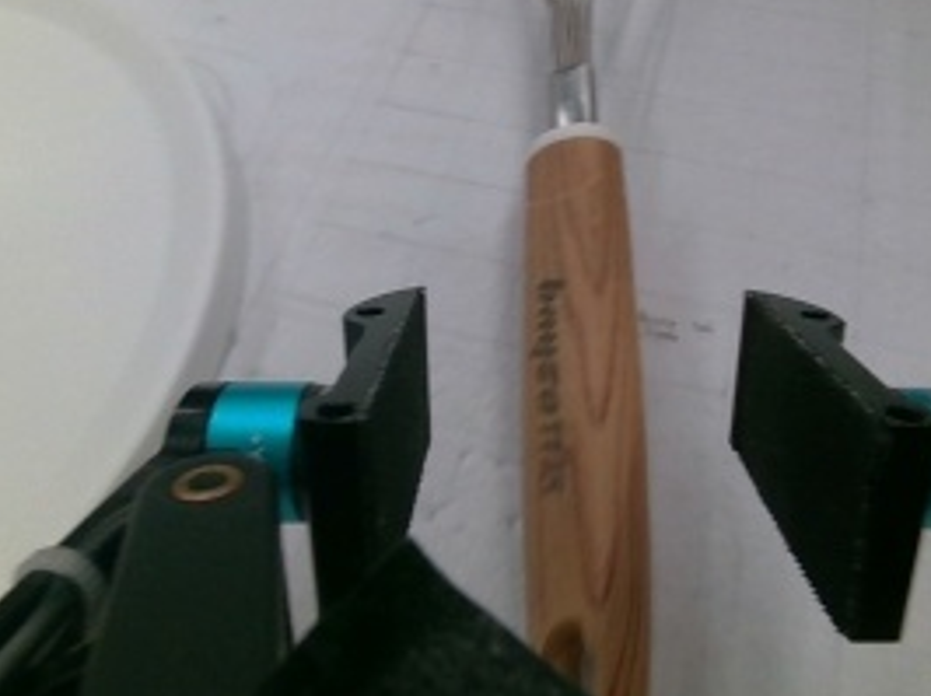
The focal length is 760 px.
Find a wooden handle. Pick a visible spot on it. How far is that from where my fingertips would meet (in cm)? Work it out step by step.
Where the fingertips would meet: pixel (576, 365), depth ~ 11.4 cm
Wooden handle: pixel (579, 386), depth ~ 13.1 cm
Forward = object depth - fingertip depth = 13.1 - 11.4 = 1.7 cm
Right of the fingertips ~ 0.2 cm
Down from the fingertips ~ 0.5 cm
Distance = sqrt(forward**2 + right**2 + down**2) = sqrt(1.7**2 + 0.2**2 + 0.5**2) = 1.8 cm
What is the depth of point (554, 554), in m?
0.12
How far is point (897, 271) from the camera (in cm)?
16.5
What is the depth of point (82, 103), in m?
0.18
